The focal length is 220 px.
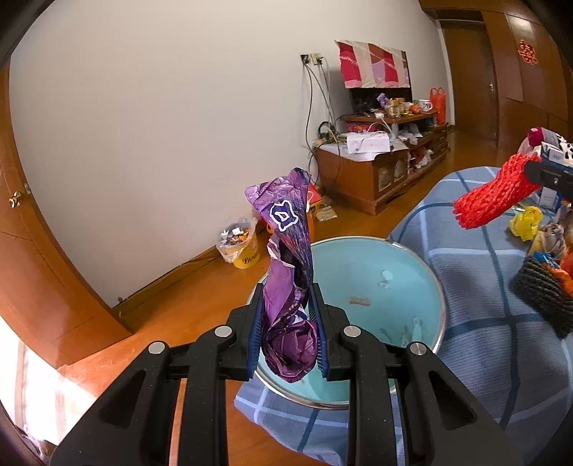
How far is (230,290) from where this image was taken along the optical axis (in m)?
1.11

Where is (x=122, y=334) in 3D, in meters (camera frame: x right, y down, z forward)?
(-0.934, 0.562, 0.904)

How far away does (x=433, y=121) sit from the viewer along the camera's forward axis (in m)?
1.47

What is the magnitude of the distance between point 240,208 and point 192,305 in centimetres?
65.0

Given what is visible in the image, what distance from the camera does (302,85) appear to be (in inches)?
47.80

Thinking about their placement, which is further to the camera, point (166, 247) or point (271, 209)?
point (166, 247)

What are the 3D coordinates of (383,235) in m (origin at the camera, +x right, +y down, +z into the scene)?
(0.546, 0.001, 1.182)

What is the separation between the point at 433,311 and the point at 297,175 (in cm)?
19.4

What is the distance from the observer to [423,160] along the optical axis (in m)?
1.52

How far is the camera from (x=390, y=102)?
1159 millimetres

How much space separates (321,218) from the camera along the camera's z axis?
1.43 meters

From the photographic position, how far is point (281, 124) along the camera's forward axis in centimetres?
126.6

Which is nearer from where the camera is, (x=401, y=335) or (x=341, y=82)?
(x=401, y=335)

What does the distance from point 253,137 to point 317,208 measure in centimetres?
58.0

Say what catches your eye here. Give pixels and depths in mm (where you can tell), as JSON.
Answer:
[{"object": "round light-blue basin", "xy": [361, 265], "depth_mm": 315}, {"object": "red foam net sleeve", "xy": [490, 200]}, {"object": "dark woven basket", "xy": [540, 293]}, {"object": "crumpled purple foil wrapper", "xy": [286, 251], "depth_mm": 131}]

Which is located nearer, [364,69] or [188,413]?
[188,413]

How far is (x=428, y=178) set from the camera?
158.3 cm

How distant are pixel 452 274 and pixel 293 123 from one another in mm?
1352
